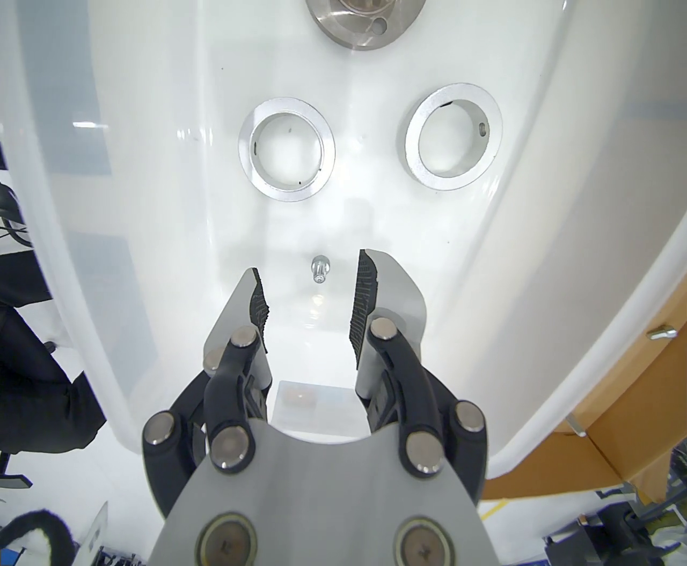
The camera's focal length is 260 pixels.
Prompt: In this picture, how far from the camera is the metal flange at (365, 21)? Measure in mm.
Response: 107 millimeters.

Prompt: Under 200 millimeters from the camera, the point at (433, 99)? (Y/N)
Response: Y.

Prompt: distance from camera to the small bolt at (319, 267)? Measure in mm.
Response: 172 millimeters.

Prompt: Between the point at (463, 351) and the point at (315, 216), which is nearer the lens?
Response: The point at (315, 216).

Prompt: Give the depth of the point at (189, 141) relative to the camera. Measure in mm.
Response: 141 millimeters.

Prompt: What's the camera depth reading for the point at (123, 30)? Measure in mm.
Response: 115 millimeters.

